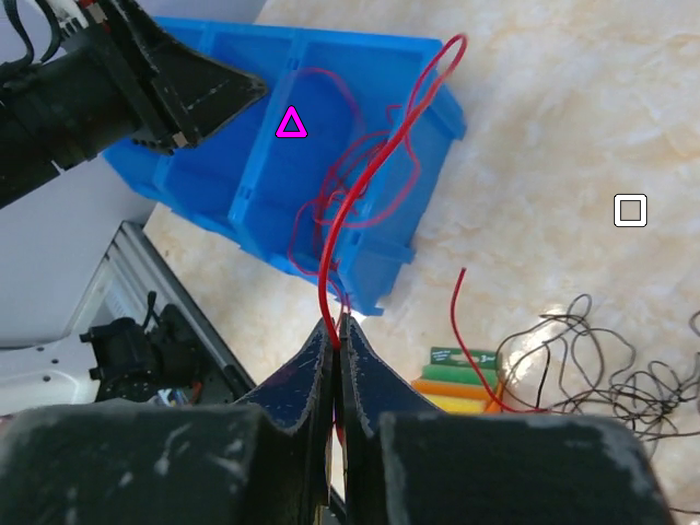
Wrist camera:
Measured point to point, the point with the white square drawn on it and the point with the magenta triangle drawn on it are 319 millimetres apart.
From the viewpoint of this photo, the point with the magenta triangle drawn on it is 433 millimetres away.
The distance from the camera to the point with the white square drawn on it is 350 millimetres.
